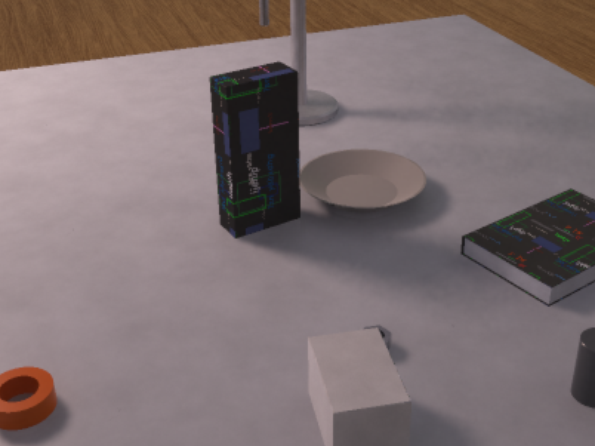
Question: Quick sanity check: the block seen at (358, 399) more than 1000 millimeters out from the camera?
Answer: no

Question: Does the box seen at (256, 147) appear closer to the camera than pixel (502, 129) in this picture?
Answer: yes

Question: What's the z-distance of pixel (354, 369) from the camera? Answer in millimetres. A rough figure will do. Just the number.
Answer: 653

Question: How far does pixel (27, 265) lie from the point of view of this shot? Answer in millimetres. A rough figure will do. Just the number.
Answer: 898

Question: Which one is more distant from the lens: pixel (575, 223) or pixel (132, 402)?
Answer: pixel (575, 223)

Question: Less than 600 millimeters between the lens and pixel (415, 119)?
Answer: no

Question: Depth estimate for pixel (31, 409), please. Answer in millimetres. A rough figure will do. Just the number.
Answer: 686

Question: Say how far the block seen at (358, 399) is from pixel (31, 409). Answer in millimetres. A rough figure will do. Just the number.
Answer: 263

